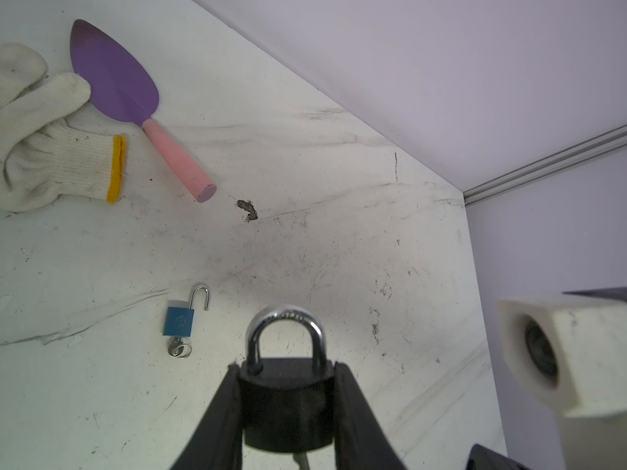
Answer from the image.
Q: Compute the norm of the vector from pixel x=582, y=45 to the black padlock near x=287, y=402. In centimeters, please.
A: 63.5 cm
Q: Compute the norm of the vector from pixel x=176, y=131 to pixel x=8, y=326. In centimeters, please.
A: 22.6 cm
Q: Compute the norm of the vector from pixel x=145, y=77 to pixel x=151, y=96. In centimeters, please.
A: 2.2 cm
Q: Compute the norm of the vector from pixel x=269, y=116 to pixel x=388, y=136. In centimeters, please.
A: 30.3 cm
